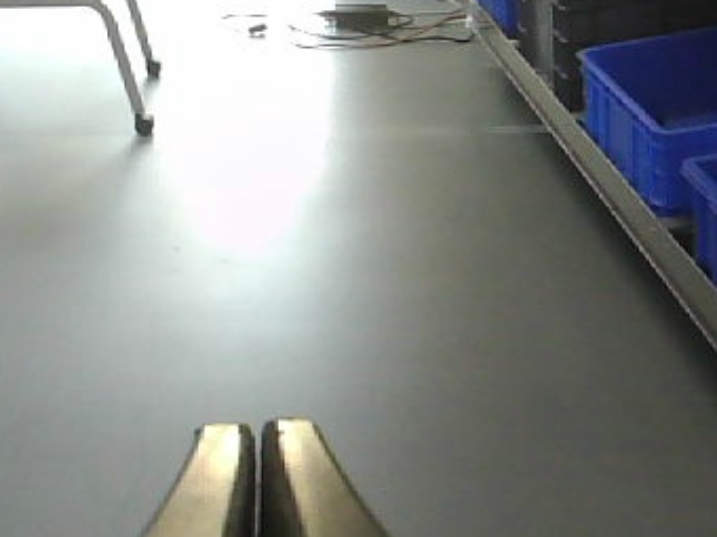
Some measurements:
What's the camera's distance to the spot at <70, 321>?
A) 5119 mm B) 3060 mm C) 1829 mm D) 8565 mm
C) 1829 mm
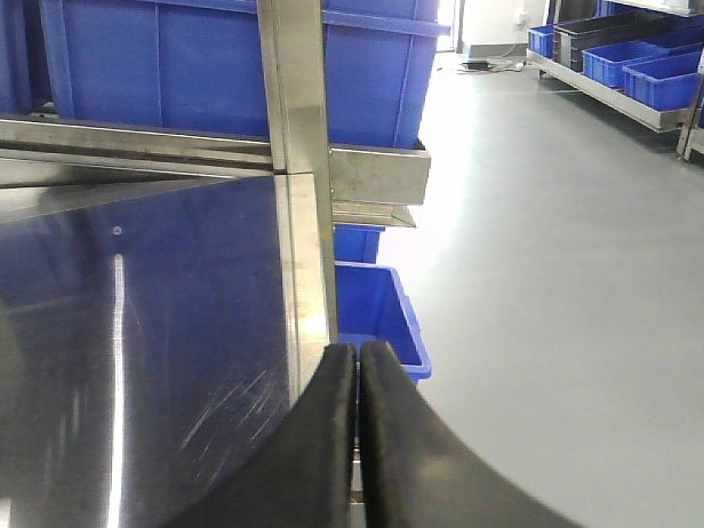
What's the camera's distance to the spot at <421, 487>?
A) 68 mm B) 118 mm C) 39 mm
A) 68 mm
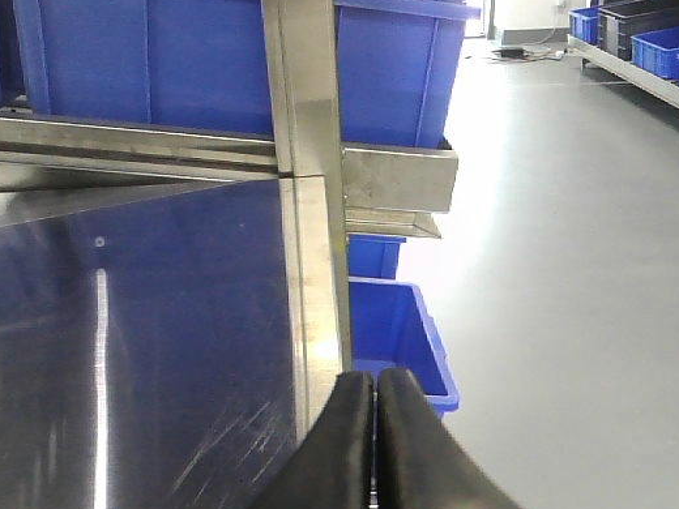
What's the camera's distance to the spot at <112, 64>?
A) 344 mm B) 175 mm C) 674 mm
C) 674 mm
